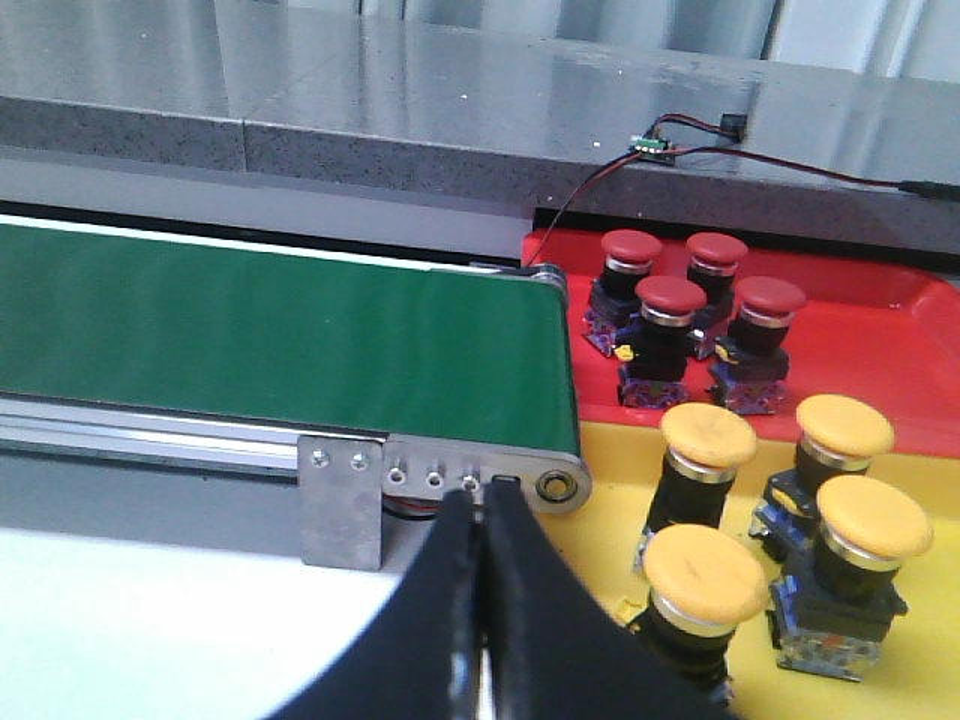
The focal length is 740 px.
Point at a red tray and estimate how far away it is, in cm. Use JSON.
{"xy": [875, 338], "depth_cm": 54.5}
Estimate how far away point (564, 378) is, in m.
0.334
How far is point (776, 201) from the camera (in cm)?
54.1
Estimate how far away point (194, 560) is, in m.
0.316
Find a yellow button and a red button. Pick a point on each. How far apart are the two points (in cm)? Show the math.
Yellow button: at (701, 570), depth ≈ 23.1 cm
Red button: at (675, 296), depth ≈ 39.7 cm
Offset in the image plane ≈ 10.3 cm
Depth offset = 39.7 − 23.1 = 16.6 cm
Total distance = √(offset in the image plane² + depth offset²) = √(10.3² + 16.6²) = 19.5 cm
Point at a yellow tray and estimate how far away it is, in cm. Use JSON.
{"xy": [915, 681], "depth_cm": 29.6}
